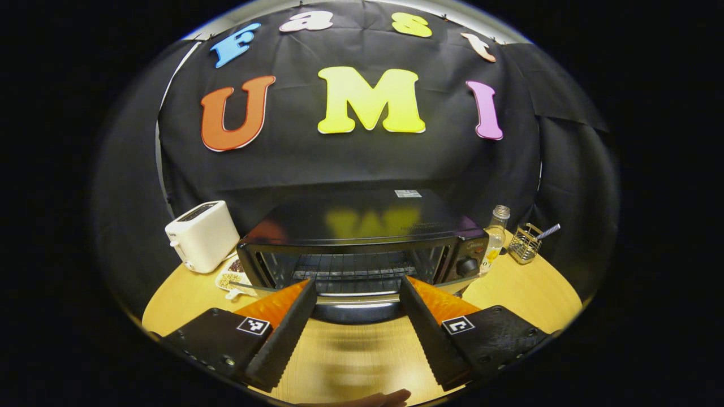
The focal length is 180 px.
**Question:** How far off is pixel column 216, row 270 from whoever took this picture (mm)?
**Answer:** 336 mm

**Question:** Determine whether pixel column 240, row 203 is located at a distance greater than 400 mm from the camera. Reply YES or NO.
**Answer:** YES

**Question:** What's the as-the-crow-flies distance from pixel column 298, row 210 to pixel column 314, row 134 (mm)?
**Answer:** 315 mm

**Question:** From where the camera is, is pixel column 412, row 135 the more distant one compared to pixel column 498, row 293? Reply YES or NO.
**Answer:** YES

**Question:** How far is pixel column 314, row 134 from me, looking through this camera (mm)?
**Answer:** 475 mm

